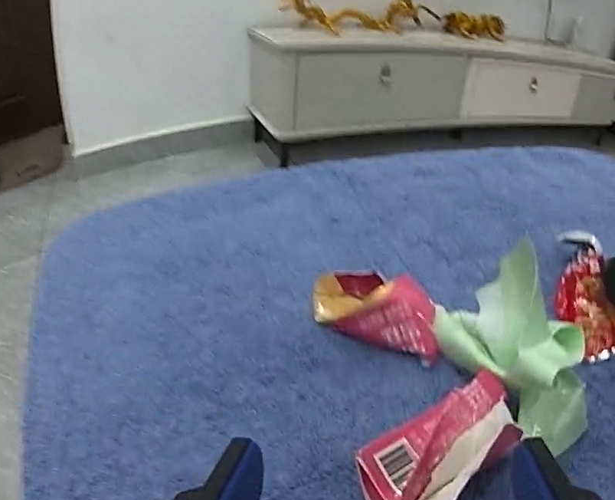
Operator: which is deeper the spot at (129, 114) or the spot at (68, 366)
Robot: The spot at (129, 114).
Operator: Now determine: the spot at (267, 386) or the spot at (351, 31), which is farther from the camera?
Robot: The spot at (351, 31).
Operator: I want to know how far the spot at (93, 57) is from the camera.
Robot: 1.275 meters.
